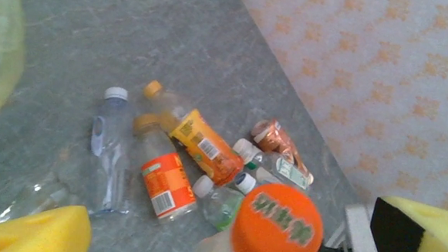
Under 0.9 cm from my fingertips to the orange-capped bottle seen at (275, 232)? No.
